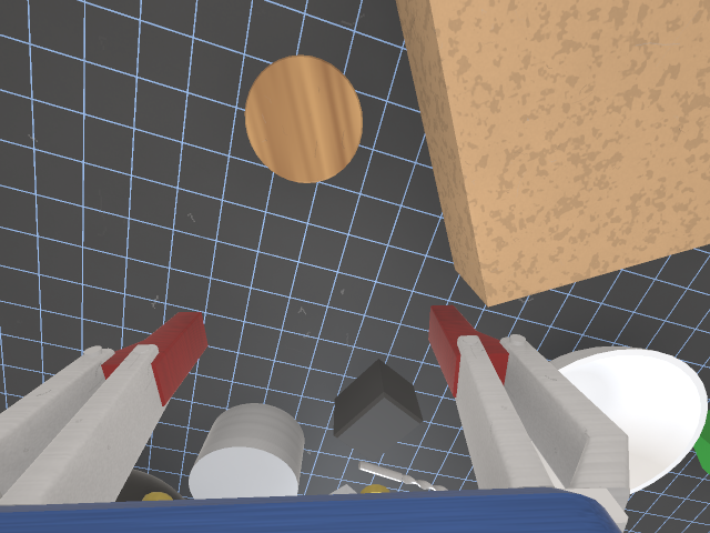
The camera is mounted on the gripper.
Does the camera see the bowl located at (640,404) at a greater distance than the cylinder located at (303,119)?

Yes

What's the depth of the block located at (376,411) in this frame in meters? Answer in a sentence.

From the lens, the block located at (376,411) is about 0.141 m away.

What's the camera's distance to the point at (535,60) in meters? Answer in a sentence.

The point at (535,60) lies at roughly 0.086 m from the camera.

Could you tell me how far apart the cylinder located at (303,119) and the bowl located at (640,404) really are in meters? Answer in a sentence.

The actual distance between the cylinder located at (303,119) and the bowl located at (640,404) is close to 0.205 m.

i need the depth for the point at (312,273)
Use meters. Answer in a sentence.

The distance from the camera to the point at (312,273) is 0.145 m.

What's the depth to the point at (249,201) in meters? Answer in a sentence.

The point at (249,201) lies at roughly 0.134 m from the camera.

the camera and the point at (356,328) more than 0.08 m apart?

Yes

